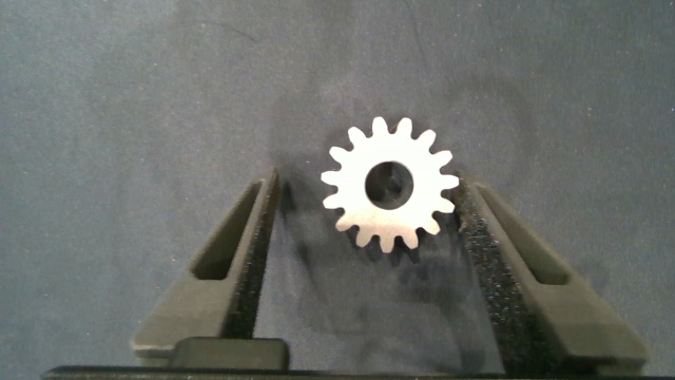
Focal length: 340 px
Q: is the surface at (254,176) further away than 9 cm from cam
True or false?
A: true
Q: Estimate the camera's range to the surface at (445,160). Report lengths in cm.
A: 11.2
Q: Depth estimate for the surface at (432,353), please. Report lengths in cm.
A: 13.7
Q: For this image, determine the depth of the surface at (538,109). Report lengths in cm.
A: 12.7
